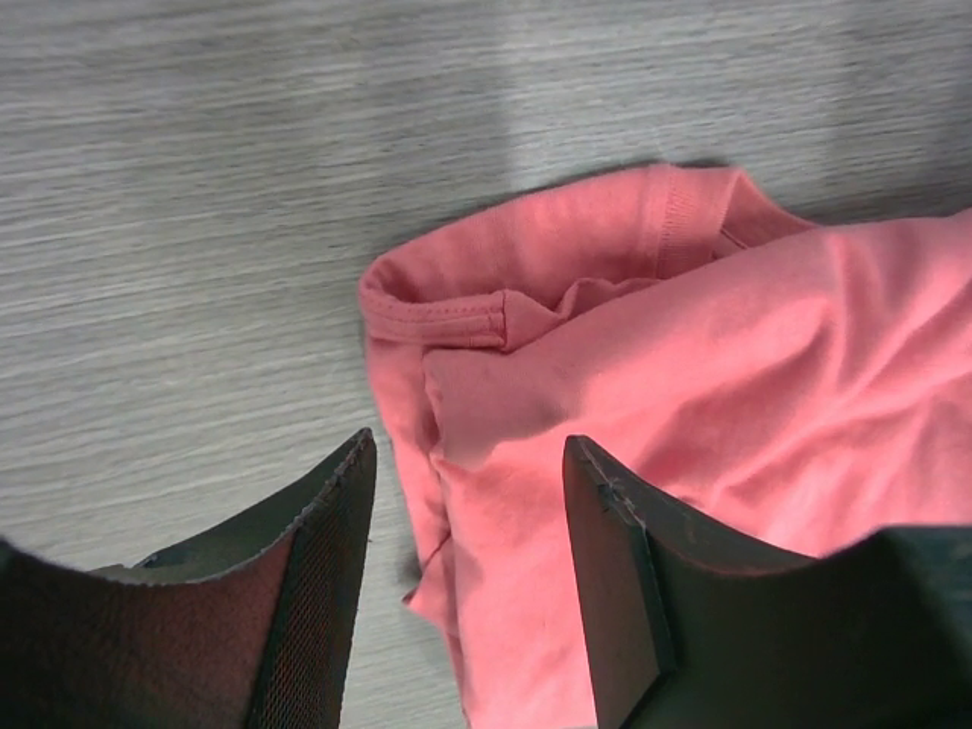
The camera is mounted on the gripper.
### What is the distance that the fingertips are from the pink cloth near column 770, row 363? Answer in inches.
3.5

